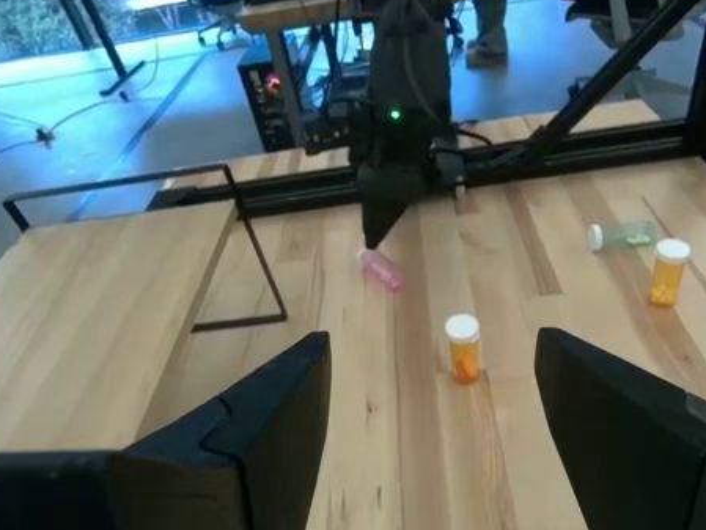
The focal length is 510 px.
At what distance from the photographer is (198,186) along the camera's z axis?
2.618 ft

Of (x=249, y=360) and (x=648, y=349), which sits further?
(x=249, y=360)

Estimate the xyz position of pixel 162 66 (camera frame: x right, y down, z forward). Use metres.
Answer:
(-1.540, -1.613, 4.227)

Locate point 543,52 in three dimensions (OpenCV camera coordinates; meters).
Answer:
(1.153, -1.284, 2.993)

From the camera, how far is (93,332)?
34.6 centimetres

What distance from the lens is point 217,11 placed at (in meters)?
3.80

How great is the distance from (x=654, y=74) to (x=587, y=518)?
2.94 meters

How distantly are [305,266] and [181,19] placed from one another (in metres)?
4.13

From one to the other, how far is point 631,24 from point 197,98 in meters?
2.68

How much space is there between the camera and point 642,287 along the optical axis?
0.47 meters

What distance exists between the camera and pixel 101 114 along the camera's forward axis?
3.63 m

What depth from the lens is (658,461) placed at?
0.06 m

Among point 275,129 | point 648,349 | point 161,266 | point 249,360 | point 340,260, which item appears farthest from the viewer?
point 275,129

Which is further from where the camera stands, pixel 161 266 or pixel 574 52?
pixel 574 52

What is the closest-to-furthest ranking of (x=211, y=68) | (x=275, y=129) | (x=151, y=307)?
(x=151, y=307)
(x=275, y=129)
(x=211, y=68)

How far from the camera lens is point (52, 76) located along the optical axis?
4380 millimetres

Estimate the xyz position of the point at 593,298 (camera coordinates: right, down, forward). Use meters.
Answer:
(0.233, 0.032, 0.476)

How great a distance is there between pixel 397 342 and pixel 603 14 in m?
2.34

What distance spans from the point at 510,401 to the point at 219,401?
378mm

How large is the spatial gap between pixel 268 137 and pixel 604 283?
2.39 m

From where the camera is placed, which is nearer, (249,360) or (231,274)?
(249,360)

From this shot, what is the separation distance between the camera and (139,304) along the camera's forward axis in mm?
361

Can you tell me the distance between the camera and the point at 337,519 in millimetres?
365
